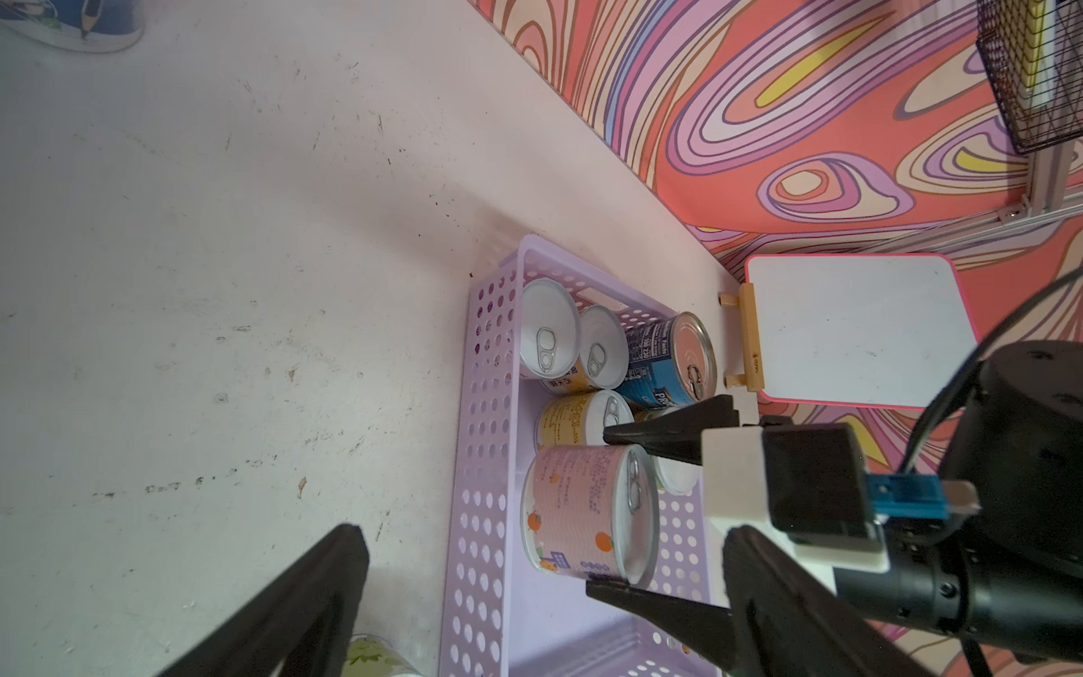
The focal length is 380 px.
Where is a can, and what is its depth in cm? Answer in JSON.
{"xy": [588, 518], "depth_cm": 21.3}
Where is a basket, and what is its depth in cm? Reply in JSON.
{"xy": [524, 626], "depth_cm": 30.2}
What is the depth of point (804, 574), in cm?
7.6
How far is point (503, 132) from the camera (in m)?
0.41
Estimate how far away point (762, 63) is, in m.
0.49
